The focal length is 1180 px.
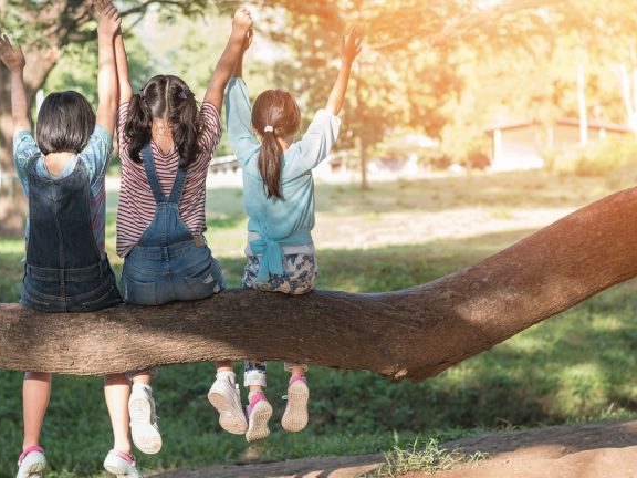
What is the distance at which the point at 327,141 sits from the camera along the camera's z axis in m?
5.50

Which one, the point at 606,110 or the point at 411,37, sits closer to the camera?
the point at 411,37

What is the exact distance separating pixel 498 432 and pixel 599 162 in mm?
38044

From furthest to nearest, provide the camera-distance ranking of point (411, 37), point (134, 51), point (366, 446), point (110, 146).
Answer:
point (134, 51)
point (411, 37)
point (366, 446)
point (110, 146)

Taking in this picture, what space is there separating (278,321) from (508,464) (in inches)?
85.2

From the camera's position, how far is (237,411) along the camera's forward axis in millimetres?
5614

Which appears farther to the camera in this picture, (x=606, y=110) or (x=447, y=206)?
(x=606, y=110)

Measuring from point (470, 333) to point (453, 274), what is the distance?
30 cm

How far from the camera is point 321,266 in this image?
16.0 meters

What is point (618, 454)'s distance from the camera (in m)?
6.85

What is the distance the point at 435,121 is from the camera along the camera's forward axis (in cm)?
5637

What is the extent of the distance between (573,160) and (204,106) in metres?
43.5

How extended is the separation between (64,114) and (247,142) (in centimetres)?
85

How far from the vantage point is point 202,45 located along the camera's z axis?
73.7 meters

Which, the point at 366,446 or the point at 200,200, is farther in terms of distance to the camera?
the point at 366,446

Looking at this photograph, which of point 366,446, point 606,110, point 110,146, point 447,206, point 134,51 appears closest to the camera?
point 110,146

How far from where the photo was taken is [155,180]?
5325 mm

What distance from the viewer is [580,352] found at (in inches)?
536

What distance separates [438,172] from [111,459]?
68.3m

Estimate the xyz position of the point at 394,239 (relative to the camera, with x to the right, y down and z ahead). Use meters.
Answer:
(1.54, 0.01, 24.03)

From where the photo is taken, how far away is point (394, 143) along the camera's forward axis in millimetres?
78245

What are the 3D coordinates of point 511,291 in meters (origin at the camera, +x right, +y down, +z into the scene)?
(0.92, 0.25, 5.65)

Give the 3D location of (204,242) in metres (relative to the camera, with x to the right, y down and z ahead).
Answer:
(-0.53, 0.02, 5.48)
